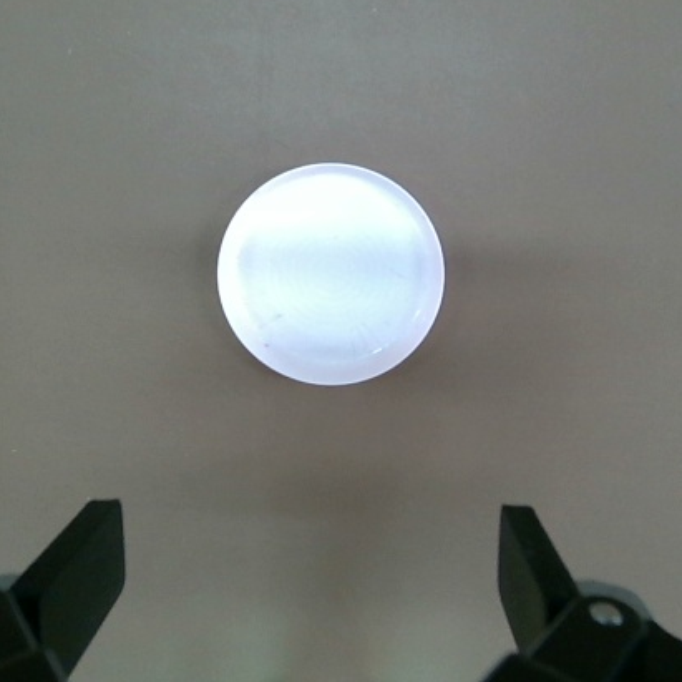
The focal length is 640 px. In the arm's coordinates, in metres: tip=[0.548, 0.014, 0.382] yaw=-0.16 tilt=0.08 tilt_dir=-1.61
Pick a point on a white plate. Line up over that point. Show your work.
White plate: at (331, 258)
Spot straight below the gripper: (337, 270)
Gap right in the picture ≈ -0.006 m
Gap up in the picture ≈ 0.010 m
Picture right, in the arm's axes = (cos(yaw), sin(yaw)) = (cos(-0.16), sin(-0.16)) = (0.987, -0.159)
Picture up, in the arm's axes = (-sin(yaw), cos(yaw)) = (0.159, 0.987)
Move = gap right × picture right + gap up × picture up = -0.006 × (0.987, -0.159) + 0.010 × (0.159, 0.987) = (-0.004, 0.011) m
New position = tip + move = (0.548, 0.014) + (-0.004, 0.011) = (0.544, 0.025) m
Distance to move = √((-0.004)² + 0.011²) = 0.012 m
Lined up before the move (within 0.02 m)? 0.012 < 0.02, so yes
